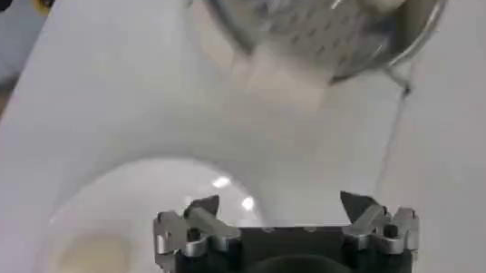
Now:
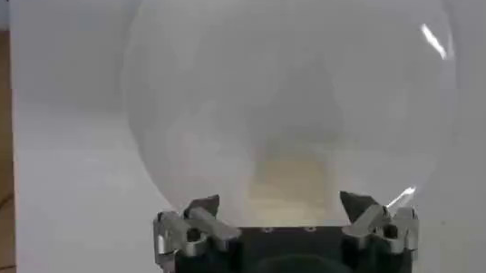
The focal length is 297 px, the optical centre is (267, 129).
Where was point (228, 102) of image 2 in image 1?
[110, 263]
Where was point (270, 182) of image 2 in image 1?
out of view
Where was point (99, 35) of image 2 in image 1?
[31, 206]
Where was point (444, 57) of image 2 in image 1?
hidden
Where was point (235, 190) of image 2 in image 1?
out of view
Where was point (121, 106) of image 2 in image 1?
[28, 256]
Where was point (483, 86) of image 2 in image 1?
hidden
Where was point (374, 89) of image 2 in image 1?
hidden
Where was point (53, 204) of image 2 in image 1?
out of view
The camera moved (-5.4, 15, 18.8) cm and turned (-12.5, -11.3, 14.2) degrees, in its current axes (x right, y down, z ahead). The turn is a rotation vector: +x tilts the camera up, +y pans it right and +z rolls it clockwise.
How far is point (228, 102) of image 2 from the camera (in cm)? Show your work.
Match in image 1: (110, 263)
Lens distortion: small
Without the rotation = (110, 263) rotated by (12.5, 11.3, -14.2) degrees = (211, 208)
Parallax in y = 208 - 102 = 106 px
Pixels from centre = 208 - 129 = 79 px
Depth = (focal length * move down - pixels from centre * move ahead) / parallax = (297 * 15 - 79 * 18.8) / 106 = (4455 - 1485.2) / 106 = 2969.8 / 106 = 28.0 cm
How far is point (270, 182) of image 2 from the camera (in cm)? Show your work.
Match in image 1: out of view, so can't triangulate
Estimated depth ~ 29.0 cm
